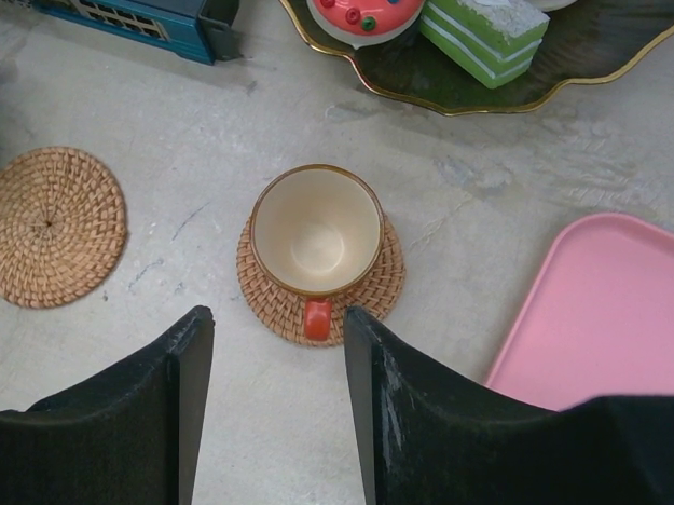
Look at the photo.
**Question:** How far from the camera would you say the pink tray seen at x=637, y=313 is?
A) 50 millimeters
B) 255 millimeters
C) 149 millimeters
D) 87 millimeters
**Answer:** B

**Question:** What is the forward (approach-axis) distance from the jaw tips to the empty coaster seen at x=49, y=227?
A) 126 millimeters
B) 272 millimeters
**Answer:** A

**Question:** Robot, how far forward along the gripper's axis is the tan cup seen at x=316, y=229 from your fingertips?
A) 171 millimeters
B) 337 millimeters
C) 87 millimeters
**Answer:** C

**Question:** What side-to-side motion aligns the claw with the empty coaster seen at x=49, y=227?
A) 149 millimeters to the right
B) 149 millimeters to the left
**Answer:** B

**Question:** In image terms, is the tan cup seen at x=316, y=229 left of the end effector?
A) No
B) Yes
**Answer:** A

